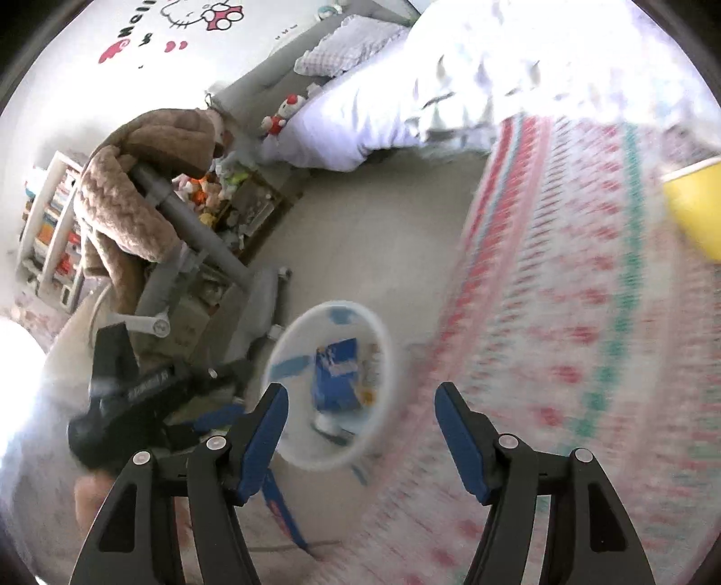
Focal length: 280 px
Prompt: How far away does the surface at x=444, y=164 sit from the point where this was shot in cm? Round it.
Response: about 76 cm

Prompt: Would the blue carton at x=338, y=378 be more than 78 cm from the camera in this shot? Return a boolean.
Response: false

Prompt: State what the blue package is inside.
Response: The blue package is inside a round white bin.

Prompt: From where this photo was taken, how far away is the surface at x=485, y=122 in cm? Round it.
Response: about 26 cm

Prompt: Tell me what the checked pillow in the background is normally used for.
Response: It is normally used to rest the head on.

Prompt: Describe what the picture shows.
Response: A two-fingered gripper is held over a bedroom scene with a patterned striped cloth, a round white bin on the floor, a chair draped with a brown cloth, and a Hello Kitty design on the wall.

